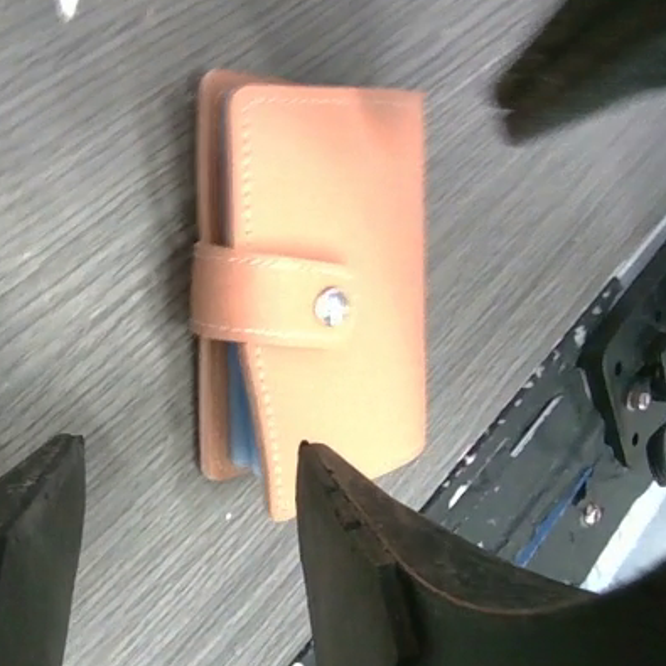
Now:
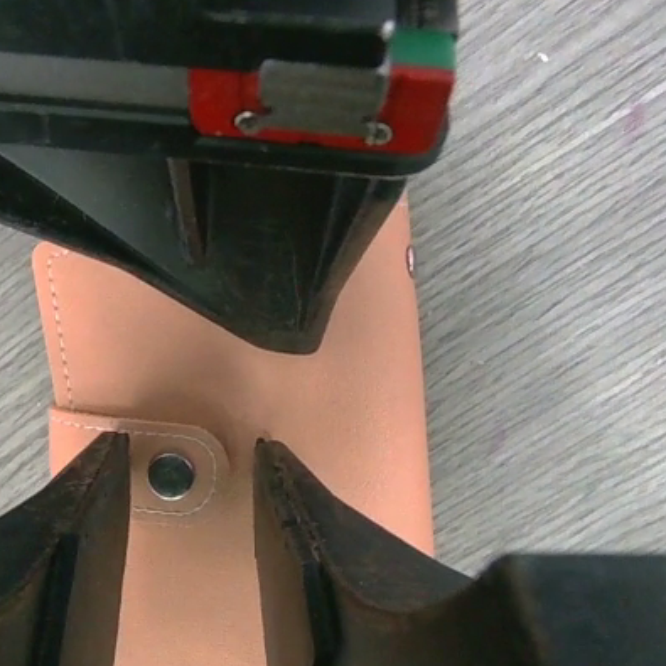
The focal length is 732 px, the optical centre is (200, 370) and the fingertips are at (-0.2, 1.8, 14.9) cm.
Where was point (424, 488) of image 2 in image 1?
[422, 318]
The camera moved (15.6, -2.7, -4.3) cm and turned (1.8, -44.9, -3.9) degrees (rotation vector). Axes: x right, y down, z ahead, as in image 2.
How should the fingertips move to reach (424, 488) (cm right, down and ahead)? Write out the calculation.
Match in image 1: (422, 318)
Lens distortion: small
Corrected for the turn = (422, 318) rotated by (-1.8, 44.9, 3.9) degrees = (1568, 367)
Shift in x = 1568 - 424 = 1144 px
Pixels from centre = 1568 - 200 = 1368 px
Depth = (focal length × move right - pixels from centre × move ahead) / shift = (732 × 15.6 - 1368 × (-4.3)) / 1144 = (11419.2 - (-5882.4)) / 1144 = 17301.6 / 1144 = 15.1 cm
Right of the camera = (x - centre x) × depth / focal length = (424 - 200) × 15.1 / 732 = 4.6 cm
Down from the camera = (y - centre y) × depth / focal length = (488 - 370) × 15.1 / 732 = 2.4 cm
From the fingertips = (right, down, depth) - fingertips = (4.6, 2.4, 15.1) - (-0.2, 1.8, 14.9) = (4.8, 0.6, 0.2) cm
Between the fingers? maybe
